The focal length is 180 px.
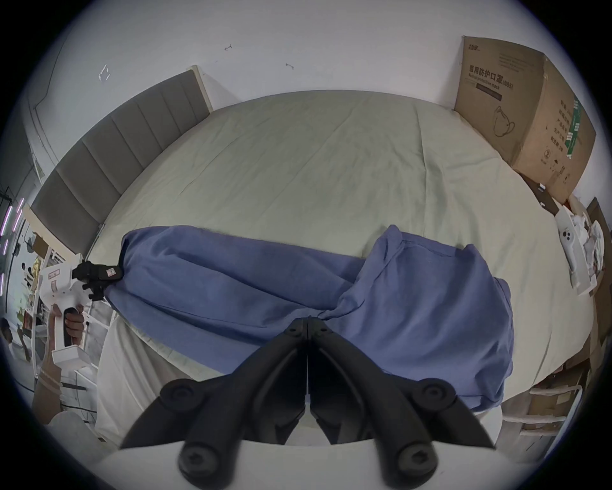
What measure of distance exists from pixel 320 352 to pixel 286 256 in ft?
0.50

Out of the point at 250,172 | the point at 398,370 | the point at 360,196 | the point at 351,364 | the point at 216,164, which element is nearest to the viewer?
the point at 351,364

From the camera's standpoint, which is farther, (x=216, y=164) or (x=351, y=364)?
(x=216, y=164)

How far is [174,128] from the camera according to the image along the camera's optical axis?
664 mm

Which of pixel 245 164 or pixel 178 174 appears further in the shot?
pixel 178 174

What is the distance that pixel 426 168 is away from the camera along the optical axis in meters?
0.28

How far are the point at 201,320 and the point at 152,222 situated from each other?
0.28 meters

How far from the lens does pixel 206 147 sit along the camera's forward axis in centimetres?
47.0

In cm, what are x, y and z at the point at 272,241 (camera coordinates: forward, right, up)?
(23.7, -4.4, 0.5)

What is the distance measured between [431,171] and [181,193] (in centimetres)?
53.4

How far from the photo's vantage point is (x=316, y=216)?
25.2cm

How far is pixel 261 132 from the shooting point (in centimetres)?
44.6

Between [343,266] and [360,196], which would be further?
[360,196]

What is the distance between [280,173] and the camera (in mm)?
319

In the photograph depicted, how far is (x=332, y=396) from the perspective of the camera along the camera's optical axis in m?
0.07

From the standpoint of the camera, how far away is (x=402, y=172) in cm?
28.4

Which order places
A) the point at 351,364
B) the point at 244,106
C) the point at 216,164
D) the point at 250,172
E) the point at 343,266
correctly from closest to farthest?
the point at 351,364, the point at 343,266, the point at 250,172, the point at 216,164, the point at 244,106

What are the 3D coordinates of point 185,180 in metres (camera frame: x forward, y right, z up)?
(0.376, -0.304, 0.166)

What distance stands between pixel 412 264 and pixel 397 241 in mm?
33

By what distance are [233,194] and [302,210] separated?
0.14 metres

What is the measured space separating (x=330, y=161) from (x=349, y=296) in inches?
10.16

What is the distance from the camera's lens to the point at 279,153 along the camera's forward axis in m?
0.36

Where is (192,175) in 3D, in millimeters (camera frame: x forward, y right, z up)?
(379, -287, 176)
